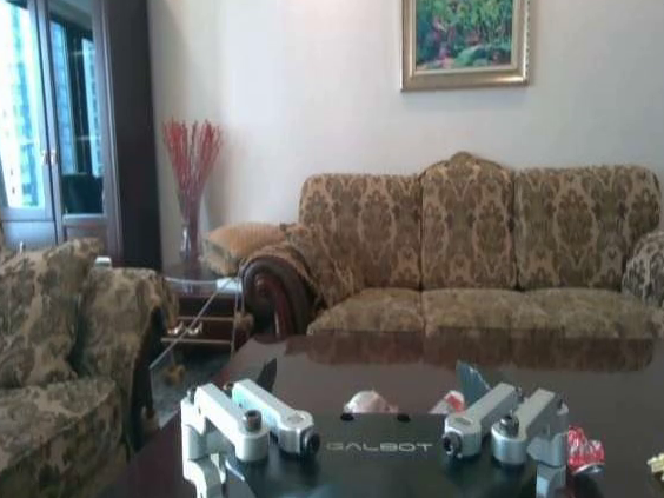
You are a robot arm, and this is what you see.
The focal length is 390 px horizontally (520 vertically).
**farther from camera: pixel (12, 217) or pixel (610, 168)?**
pixel (12, 217)

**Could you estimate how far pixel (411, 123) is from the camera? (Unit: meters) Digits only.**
2.46

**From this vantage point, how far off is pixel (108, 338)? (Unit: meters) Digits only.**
1.29

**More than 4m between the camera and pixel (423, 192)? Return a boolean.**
false

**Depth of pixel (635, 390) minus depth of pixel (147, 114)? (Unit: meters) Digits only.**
-1.83

